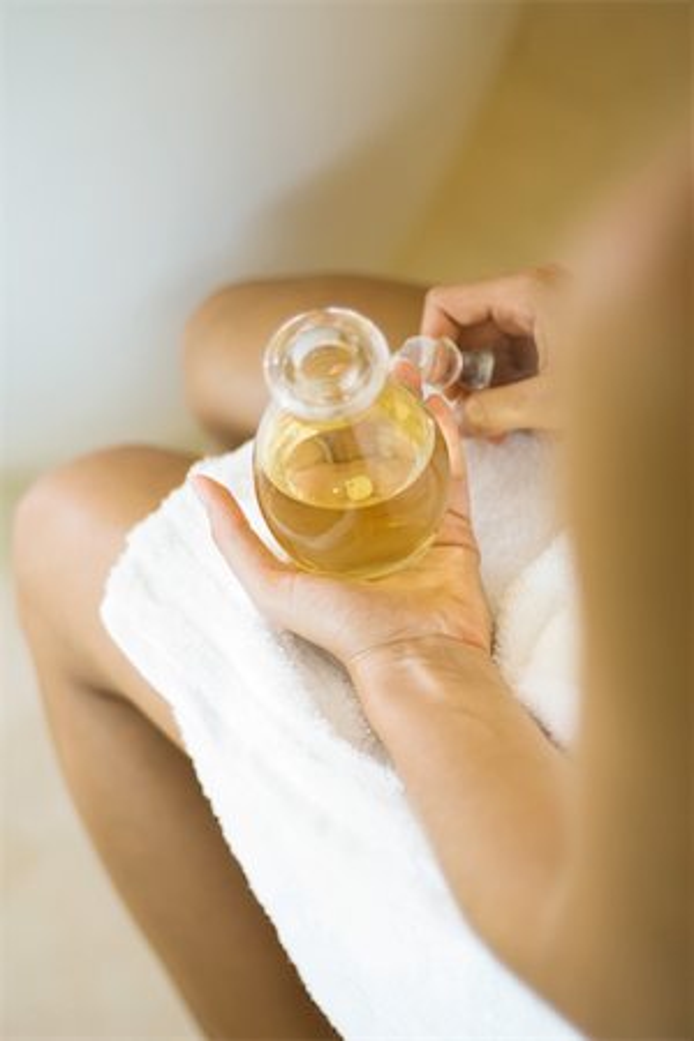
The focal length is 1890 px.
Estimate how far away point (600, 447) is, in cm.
59.4
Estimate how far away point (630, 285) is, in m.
0.577
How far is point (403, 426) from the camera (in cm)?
78.7
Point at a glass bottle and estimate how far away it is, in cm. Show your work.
Position in the image: (350, 445)
Edges: (341, 308), (359, 574)
Size in the image = √((359 − 341)² + (574 − 308)²) = 267 px
True size ≈ 11.0 cm
Distance = focal length × true size / size in the image = 1890 × 11.0 / 267 = 77.9 cm
